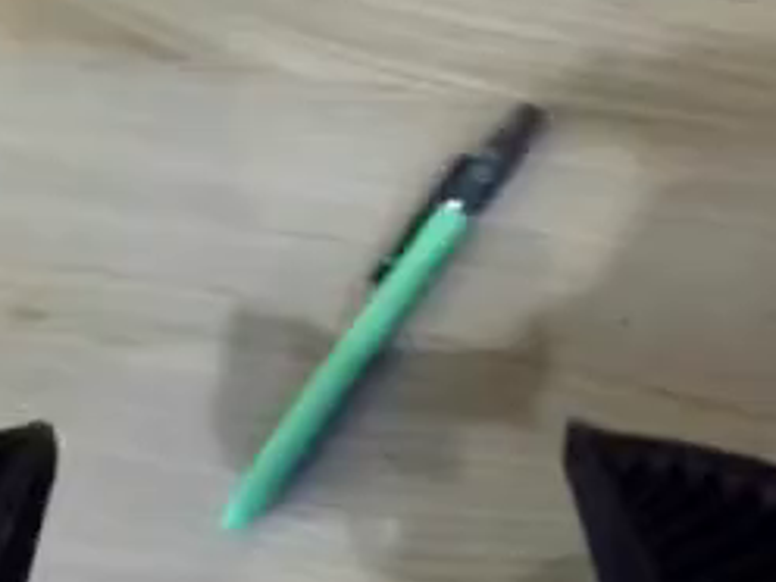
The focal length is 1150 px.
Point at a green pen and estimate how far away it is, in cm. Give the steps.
Pixel: (483, 167)
Opposite edges: (223, 523), (525, 108)
Size in the image = √((525 - 223)² + (523 - 108)²) = 513 px
True size ≈ 14.6 cm
Depth = focal length · true size / size in the image = 1150 · 14.6 / 513 = 32.7 cm
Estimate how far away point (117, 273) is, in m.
0.349
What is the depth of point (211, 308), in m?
0.342
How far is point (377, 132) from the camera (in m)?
0.326
